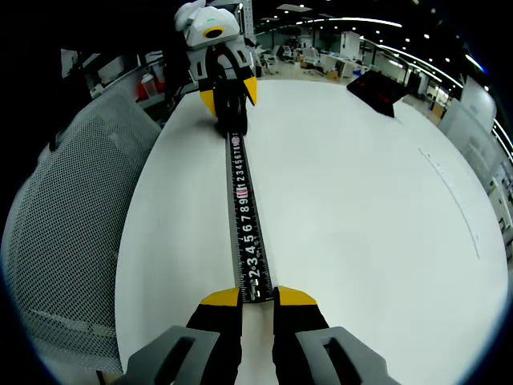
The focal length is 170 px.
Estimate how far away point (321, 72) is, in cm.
297.5
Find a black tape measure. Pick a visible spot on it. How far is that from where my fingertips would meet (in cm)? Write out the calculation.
Where the fingertips would meet: at (263, 281), depth ≈ 12.5 cm
Black tape measure: at (246, 234), depth ≈ 14.4 cm
Forward = object depth - fingertip depth = 14.4 - 12.5 = 1.9 cm
Right of the fingertips ≈ -1.4 cm
Down from the fingertips ≈ -3.5 cm
Distance = sqrt(forward^2 + right^2 + down^2) = sqrt(1.9^2 + (-1.4)^2 + (-3.5)^2) = 4.2 cm
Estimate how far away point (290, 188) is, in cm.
18.6
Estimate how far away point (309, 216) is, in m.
0.164
